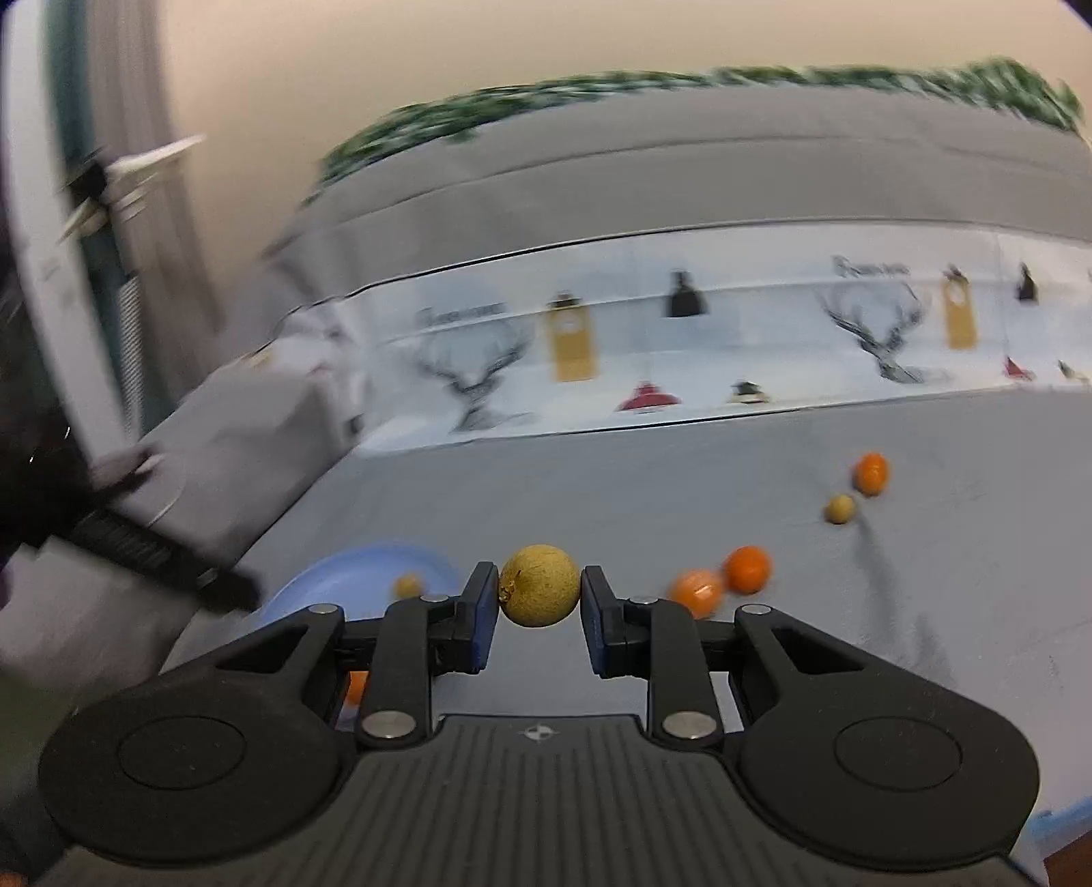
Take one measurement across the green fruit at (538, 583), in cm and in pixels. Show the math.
Actual size ≈ 2.2 cm
Edges: (538, 544), (538, 626)
Apparent size = 626 - 544 = 82 px
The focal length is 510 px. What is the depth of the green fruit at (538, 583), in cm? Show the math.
Distance from the camera = focal length * actual size / apparent size = 510 * 2.2 / 82 = 13.7 cm
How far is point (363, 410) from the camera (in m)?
0.766
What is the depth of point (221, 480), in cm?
46.9
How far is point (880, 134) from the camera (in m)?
0.515
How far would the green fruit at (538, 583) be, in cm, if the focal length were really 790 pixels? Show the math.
Distance from the camera = focal length * actual size / apparent size = 790 * 2.2 / 82 = 21.2 cm
